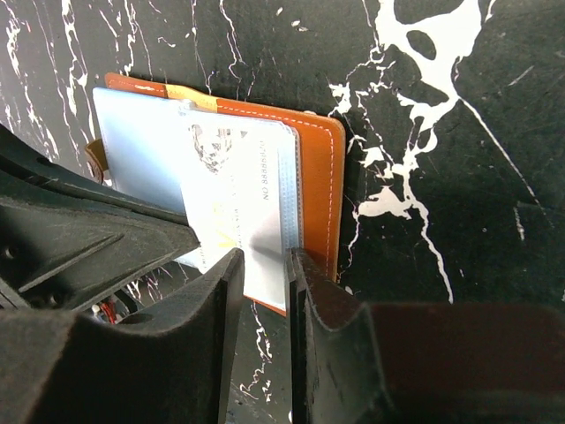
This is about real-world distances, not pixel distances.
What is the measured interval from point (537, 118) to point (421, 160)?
3.0 cm

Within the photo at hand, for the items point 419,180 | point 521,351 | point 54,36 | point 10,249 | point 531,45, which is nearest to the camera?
point 521,351

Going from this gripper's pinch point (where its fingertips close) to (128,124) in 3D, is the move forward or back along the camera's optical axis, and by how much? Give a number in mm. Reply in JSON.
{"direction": "forward", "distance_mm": 27}

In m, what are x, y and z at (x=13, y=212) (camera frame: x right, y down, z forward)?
(-0.116, -0.001, 0.147)

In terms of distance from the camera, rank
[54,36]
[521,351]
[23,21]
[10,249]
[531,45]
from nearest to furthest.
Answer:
[521,351] → [531,45] → [10,249] → [54,36] → [23,21]

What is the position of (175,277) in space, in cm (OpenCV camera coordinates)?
(-8.0, 4.6, 25.6)

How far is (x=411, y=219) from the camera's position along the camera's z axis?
113 mm

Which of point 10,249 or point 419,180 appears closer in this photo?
point 419,180

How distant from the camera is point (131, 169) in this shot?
19.2 centimetres

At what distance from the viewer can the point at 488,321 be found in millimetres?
33

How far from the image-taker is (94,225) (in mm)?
158

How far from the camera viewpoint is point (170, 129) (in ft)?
0.516

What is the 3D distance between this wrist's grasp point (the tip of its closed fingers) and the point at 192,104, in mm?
72

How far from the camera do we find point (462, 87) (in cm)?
9.0

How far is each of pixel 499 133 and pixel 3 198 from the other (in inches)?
6.86

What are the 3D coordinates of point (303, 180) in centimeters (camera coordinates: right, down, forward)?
(0.7, -1.3, 12.9)

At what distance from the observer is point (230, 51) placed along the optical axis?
13.6cm

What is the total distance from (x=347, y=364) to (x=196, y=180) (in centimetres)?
12.5

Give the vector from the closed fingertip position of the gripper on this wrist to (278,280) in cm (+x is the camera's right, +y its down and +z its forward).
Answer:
(0.6, 1.3, 1.0)

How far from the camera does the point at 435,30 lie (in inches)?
3.48

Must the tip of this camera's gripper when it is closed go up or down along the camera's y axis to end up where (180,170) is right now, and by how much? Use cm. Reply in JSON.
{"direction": "up", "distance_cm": 3.8}

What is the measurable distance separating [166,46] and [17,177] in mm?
88

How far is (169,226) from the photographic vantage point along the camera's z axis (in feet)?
0.549

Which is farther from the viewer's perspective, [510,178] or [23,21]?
[23,21]

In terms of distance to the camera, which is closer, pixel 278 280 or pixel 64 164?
pixel 278 280

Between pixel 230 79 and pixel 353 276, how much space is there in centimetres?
9.5

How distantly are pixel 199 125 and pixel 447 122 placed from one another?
0.093m
